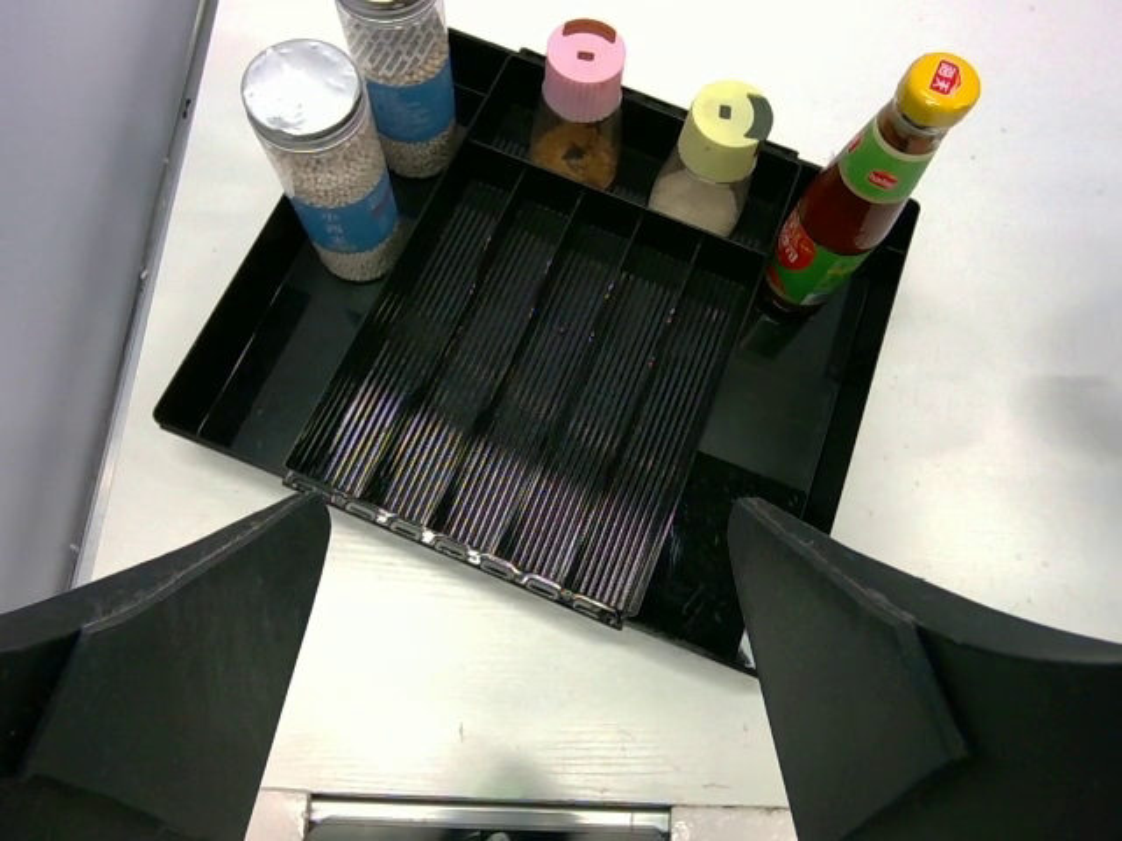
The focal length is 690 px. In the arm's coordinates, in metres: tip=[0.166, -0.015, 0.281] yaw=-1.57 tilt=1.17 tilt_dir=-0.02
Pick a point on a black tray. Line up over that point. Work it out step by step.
Black tray: pixel (551, 403)
Spot straight below the gripper: (524, 584)
Offset right in the picture ~ 0.016 m
Offset up in the picture ~ 0.114 m
Picture right, in the arm's axes = (cos(yaw), sin(yaw)) = (cos(-1.57), sin(-1.57)) = (0.001, -1.000)
Picture up, in the arm's axes = (-sin(yaw), cos(yaw)) = (1.000, 0.001)
Move = offset right * picture right + offset up * picture up = 0.016 * (0.001, -1.000) + 0.114 * (1.000, 0.001) = (0.114, -0.016) m
Goal = tip + move = (0.166, -0.015) + (0.114, -0.016) = (0.280, -0.031) m
Distance to move = sqrt(0.114**2 + (-0.016)**2) = 0.115 m
Lined up before the move (within 0.02 m)? 0.115 >= 0.02, so no
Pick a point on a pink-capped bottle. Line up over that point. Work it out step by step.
Pink-capped bottle: pixel (579, 139)
Spot straight below the gripper: (524, 584)
Offset right in the picture ~ 0.031 m
Offset up in the picture ~ 0.272 m
Picture right, in the arm's axes = (cos(yaw), sin(yaw)) = (cos(-1.57), sin(-1.57)) = (0.001, -1.000)
Picture up, in the arm's axes = (-sin(yaw), cos(yaw)) = (1.000, 0.001)
Move = offset right * picture right + offset up * picture up = 0.031 * (0.001, -1.000) + 0.272 * (1.000, 0.001) = (0.272, -0.031) m
Goal = tip + move = (0.166, -0.015) + (0.272, -0.031) = (0.438, -0.046) m
Distance to move = sqrt(0.272**2 + (-0.031)**2) = 0.274 m
Lined up before the move (within 0.02 m)? 0.274 >= 0.02, so no
